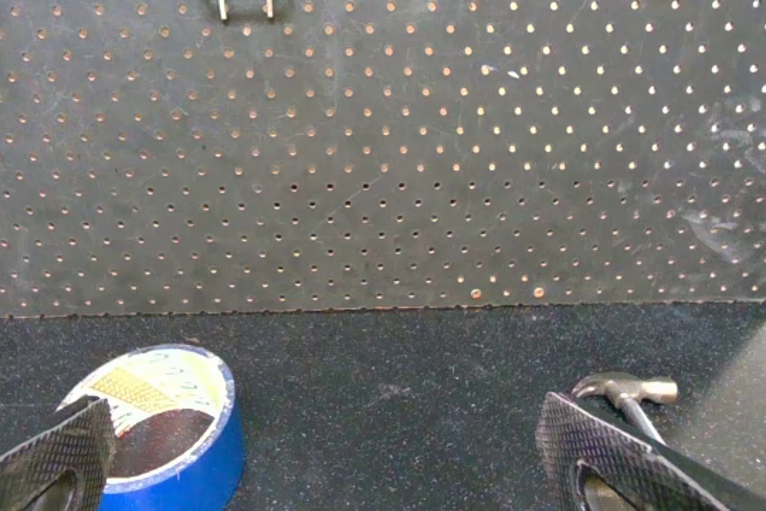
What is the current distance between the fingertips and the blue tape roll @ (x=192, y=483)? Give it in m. I'd put it at 0.149m.
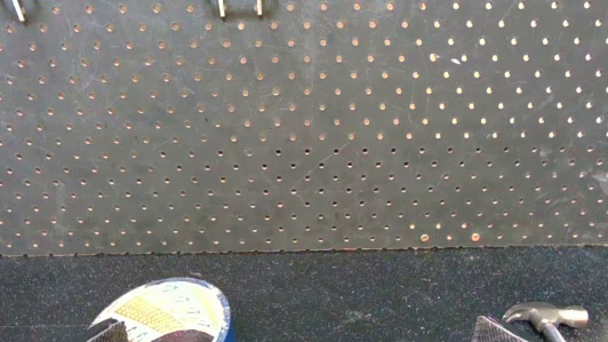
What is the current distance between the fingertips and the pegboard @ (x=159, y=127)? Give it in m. I'd put it at 0.277m.
